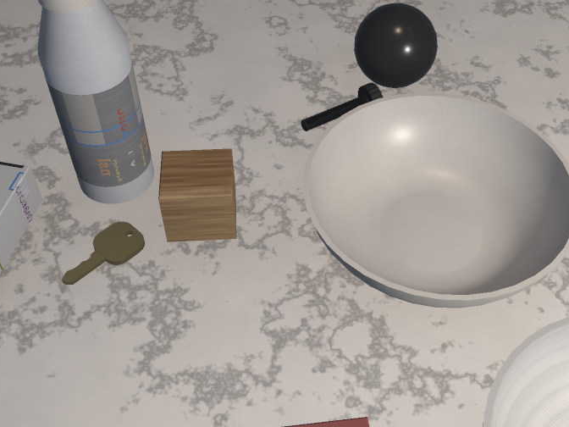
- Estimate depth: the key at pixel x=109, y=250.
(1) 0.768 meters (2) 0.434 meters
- (2)
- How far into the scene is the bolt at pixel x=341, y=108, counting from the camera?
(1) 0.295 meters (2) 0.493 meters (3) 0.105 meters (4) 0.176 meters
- (2)
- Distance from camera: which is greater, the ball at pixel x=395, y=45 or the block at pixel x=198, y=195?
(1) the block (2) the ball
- (2)
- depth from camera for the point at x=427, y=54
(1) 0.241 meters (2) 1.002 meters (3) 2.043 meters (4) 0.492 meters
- (4)
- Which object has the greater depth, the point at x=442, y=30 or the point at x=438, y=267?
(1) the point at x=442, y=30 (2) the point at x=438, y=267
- (1)
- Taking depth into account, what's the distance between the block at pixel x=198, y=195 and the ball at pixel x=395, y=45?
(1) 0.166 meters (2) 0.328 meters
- (1)
